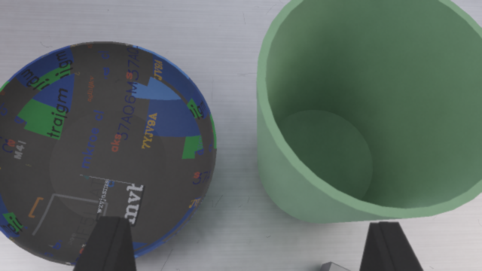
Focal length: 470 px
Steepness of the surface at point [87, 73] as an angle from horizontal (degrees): 47°
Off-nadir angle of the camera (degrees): 21°
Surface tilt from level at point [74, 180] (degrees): 0°
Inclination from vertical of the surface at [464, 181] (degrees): 8°
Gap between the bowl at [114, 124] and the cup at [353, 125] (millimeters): 18 millimetres
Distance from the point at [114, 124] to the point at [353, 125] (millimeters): 125 millimetres
